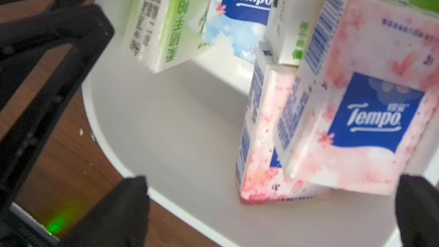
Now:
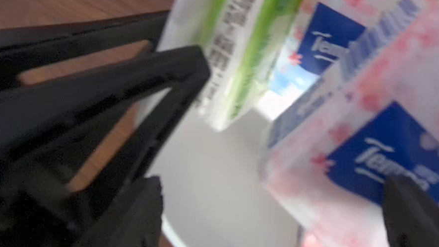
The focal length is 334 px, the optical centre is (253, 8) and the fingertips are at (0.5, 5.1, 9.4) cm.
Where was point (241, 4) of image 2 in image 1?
out of view
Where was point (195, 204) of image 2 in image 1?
[145, 142]
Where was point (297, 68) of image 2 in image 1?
[223, 17]
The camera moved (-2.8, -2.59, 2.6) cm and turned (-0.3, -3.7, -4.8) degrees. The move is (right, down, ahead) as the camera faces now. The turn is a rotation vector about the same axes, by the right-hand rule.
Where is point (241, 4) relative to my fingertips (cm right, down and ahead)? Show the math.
Same point in image 1: out of view, so can't triangulate
Depth by eye ~ 13.7 cm
Right of the camera = (x - centre x) * depth / focal length = (241 - 253) * 13.7 / 334 = -0.5 cm
Down from the camera = (y - centre y) * depth / focal length = (4 - 8) * 13.7 / 334 = -0.2 cm
From the fingertips = (right, down, depth) - fingertips = (-0.5, -0.2, 13.7) - (0.5, 5.1, 9.4) = (-1.0, -5.3, 4.3) cm
Between the fingers? no
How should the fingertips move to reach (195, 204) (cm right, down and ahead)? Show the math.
Same point in image 1: (145, 142)
Lens distortion: small
Without the rotation = (145, 142) rotated by (0.3, 3.7, 4.8) degrees = (158, 129)
Parallax in y = 129 - 204 = -75 px
Pixels from centre = 129 - 8 = 121 px
Depth = (focal length * move down - pixels from centre * move ahead) / parallax = (334 * (-2.59) - 121 * 2.6) / (-75) = (-865.06 - 314.6) / (-75) = -1179.66 / (-75) = 15.7 cm
Right of the camera ~ -2.7 cm
Down from the camera ~ 8.6 cm
From the fingertips = (right, down, depth) - fingertips = (-2.7, 8.6, 15.7) - (0.5, 5.1, 9.4) = (-3.2, 3.5, 6.3) cm
Between the fingers? no
